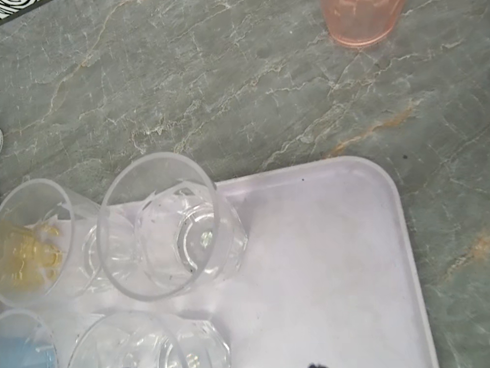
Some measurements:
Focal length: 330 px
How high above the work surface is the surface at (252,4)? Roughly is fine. 0.00 meters
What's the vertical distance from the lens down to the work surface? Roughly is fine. 0.26 meters
